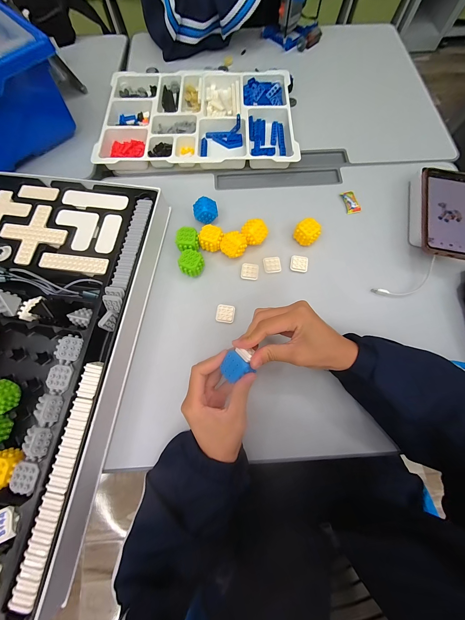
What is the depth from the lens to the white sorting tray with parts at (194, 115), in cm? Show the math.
Opposite edges: (92, 151), (299, 145)
True size across the line of sight ≈ 42.8 cm
Size in pixels = √((299 - 92)² + (151 - 145)²) = 207 px
Focal length ≈ 230 px
Distance = focal length · true size / size in pixels = 230 · 42.8 / 207 = 47.6 cm
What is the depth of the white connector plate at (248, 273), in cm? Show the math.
Opposite edges: (240, 272), (258, 272)
True size across the line of sight ≈ 3.0 cm
Size in pixels = 258 - 240 = 18 px
Distance = focal length · true size / size in pixels = 230 · 3.0 / 18 = 38.3 cm
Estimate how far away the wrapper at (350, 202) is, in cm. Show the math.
Opposite edges: (346, 191), (355, 213)
True size across the line of sight ≈ 4.4 cm
Size in pixels = √((355 - 346)² + (213 - 191)²) = 24 px
Distance = focal length · true size / size in pixels = 230 · 4.4 / 24 = 42.2 cm
